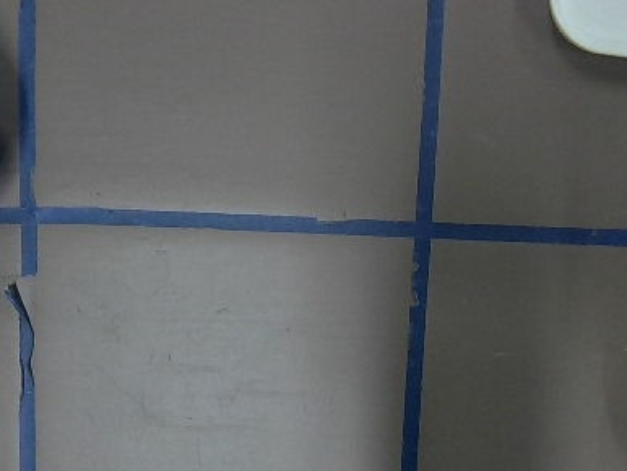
[INFO] the point at [7, 28] range from camera (centimeters): 45.8
[INFO] the point at [26, 168] depth estimate (centimeters): 46.2
[INFO] the point at [390, 302] z-depth (centimeters): 45.8
[INFO] estimated depth of the point at [403, 223] (centimeters): 45.5
[INFO] 3D distance between the point at [26, 168] and the point at [7, 28] (centimeters): 8.3
[INFO] distance from camera to the point at [330, 138] (centimeters): 45.4
[INFO] the point at [52, 205] camera depth (centimeters): 46.3
[INFO] sensor-to-point at [44, 177] distance (centimeters): 46.2
